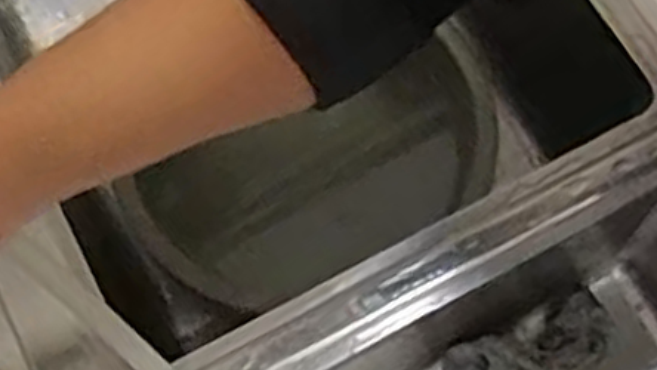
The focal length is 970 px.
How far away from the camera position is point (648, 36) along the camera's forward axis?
689 millimetres

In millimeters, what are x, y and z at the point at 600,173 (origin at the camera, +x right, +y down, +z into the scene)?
(188, -8, 661)

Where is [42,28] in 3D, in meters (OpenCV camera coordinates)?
(-0.288, -0.157, 1.000)

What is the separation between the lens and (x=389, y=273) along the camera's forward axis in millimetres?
645

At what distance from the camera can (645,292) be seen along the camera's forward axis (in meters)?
0.85

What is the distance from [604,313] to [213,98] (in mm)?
542

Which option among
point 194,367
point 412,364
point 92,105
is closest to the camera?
point 92,105

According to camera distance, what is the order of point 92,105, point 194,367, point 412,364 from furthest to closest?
point 412,364 > point 194,367 > point 92,105

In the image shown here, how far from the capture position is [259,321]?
63.7 cm

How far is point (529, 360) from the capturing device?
800 mm

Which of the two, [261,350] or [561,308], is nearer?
[261,350]

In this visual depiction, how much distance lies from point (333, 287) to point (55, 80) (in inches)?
12.18

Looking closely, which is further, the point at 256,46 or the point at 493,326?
the point at 493,326

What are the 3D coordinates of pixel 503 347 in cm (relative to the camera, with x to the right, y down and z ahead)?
(14.8, 13.7, 80.7)

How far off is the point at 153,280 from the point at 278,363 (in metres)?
0.29

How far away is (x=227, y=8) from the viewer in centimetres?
39.4

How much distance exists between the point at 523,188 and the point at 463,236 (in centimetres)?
5.5

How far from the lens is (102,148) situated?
15.32 inches

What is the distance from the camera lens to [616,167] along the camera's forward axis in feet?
2.17

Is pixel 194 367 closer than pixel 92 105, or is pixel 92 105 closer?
pixel 92 105

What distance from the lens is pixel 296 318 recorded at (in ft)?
2.10

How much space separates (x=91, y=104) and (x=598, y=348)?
1.949ft

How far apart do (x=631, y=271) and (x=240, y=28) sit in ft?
1.89
